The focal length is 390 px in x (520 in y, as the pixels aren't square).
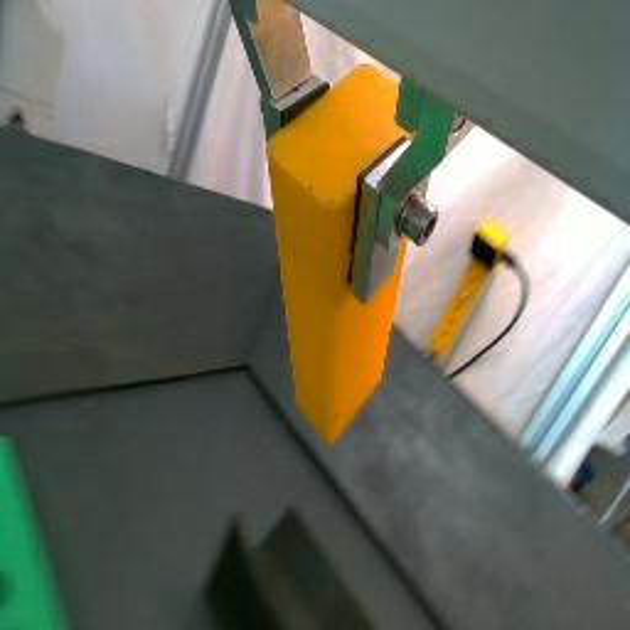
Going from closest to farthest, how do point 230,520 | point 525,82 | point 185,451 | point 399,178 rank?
point 525,82 < point 399,178 < point 230,520 < point 185,451

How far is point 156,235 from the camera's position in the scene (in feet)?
1.643

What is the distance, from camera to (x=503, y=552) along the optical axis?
0.467 meters

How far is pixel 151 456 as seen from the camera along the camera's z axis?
1.350 ft

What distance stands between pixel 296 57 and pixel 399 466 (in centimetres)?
47.1

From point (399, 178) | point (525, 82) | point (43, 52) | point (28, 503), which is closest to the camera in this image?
point (525, 82)

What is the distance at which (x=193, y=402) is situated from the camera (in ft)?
1.660

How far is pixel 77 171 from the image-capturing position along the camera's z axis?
43.0cm

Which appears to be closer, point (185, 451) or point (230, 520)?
point (230, 520)

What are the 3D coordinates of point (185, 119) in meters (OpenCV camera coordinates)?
(-0.314, -0.383, 0.988)

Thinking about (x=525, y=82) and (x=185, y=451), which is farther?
(x=185, y=451)

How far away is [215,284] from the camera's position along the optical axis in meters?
0.575

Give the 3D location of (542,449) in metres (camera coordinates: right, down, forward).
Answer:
(0.339, 0.143, 0.551)

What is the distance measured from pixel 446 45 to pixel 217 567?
0.340 meters

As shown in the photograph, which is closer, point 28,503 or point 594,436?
point 28,503

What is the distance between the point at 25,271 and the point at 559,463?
2.262 feet

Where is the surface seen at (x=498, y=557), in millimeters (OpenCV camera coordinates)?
(233, 220, 466)

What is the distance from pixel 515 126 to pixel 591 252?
61.5 centimetres

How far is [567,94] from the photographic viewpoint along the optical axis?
0.061 metres

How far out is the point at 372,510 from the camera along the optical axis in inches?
19.75

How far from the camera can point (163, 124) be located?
3.342 feet

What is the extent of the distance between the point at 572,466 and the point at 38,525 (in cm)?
63.5

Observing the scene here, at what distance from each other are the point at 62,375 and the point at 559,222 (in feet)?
2.230
